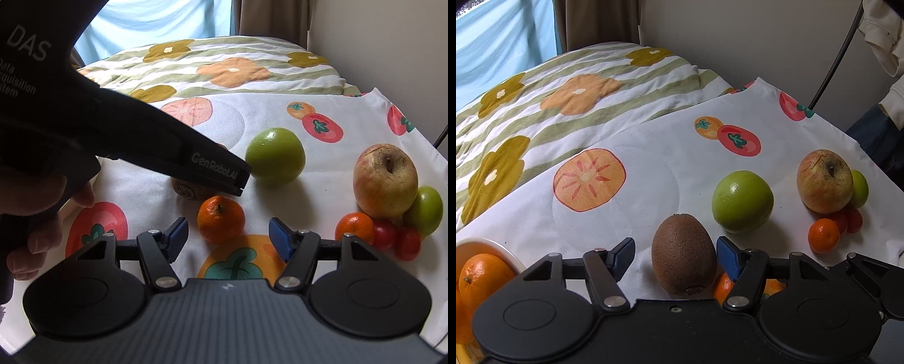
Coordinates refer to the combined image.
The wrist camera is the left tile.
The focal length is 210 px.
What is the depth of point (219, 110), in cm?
28.7
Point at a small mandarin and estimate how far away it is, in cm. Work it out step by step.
Pixel: (221, 214)
Opposite edges: (197, 228), (243, 211)
Apparent span = √((243 − 197)² + (228 − 211)²) = 49 px
True span ≈ 3.8 cm
Depth = focal length × true span ÷ apparent span = 210 × 3.8 ÷ 49 = 16.3 cm
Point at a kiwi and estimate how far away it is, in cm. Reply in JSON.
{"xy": [186, 190], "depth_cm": 17.7}
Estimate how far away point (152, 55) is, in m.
0.940
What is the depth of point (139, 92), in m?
0.680
